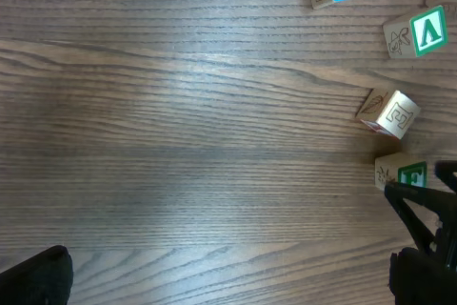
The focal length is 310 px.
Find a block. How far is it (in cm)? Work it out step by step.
Location: (389, 111)
Edges: (367, 97), (409, 125)
Size in the image = √((409 - 367)² + (125 - 97)²) = 50 px
Real size ≈ 4.1 cm
Depth = focal length · real size / size in the image = 310 · 4.1 / 50 = 25.4 cm
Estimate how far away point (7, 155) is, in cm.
22.2
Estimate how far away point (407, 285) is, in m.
0.086
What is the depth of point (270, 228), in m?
0.285
